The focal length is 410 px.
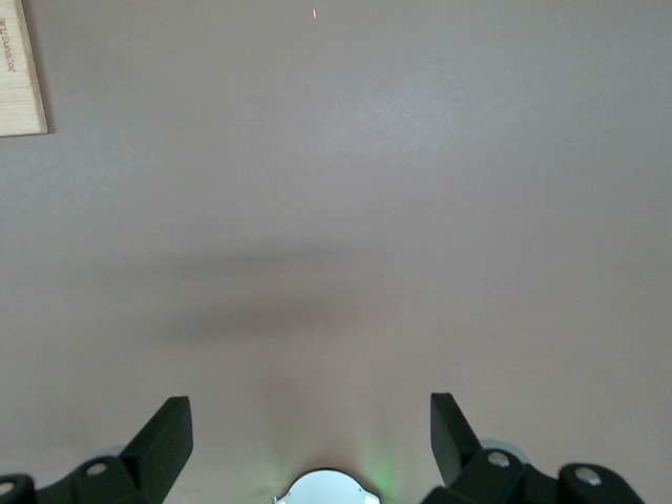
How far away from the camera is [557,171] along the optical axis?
0.612m

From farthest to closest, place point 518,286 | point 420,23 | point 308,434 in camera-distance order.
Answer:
point 308,434, point 518,286, point 420,23

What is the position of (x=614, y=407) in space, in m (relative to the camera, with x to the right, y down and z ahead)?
(0.470, 0.263, 0.684)

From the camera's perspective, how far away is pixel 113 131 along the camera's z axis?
0.616 metres

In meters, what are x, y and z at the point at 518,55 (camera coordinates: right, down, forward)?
(0.259, -0.287, 0.581)

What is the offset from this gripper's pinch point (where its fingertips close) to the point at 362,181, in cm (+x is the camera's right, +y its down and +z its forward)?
(4.8, -17.1, 45.8)

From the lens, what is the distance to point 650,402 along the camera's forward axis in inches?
26.81

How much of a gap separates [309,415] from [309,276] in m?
0.248

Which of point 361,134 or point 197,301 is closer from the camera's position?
point 361,134

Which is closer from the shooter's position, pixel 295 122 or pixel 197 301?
pixel 295 122

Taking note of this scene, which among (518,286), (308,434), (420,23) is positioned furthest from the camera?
(308,434)

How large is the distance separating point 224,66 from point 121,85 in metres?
0.159

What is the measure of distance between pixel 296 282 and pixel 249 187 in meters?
0.168

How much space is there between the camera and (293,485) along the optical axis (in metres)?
0.722

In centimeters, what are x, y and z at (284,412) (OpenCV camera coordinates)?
(-9.5, 27.4, 70.2)

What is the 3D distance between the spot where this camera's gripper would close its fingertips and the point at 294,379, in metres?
0.551

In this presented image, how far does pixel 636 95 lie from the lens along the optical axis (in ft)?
1.928

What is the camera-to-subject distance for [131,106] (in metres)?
0.608

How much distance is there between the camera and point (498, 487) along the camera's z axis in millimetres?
94

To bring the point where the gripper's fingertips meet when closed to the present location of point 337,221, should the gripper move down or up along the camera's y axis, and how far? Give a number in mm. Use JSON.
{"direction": "up", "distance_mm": 111}

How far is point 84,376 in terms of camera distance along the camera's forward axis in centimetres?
69.7

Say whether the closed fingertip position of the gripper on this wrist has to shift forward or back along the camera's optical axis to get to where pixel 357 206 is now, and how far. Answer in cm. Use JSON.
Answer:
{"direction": "forward", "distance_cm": 46.6}

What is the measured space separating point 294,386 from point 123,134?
48.7 centimetres

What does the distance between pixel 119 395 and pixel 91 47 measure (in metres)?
0.562

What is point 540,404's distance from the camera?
68.7cm

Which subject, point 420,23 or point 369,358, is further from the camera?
point 369,358

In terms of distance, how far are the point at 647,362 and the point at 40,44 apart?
3.517 feet
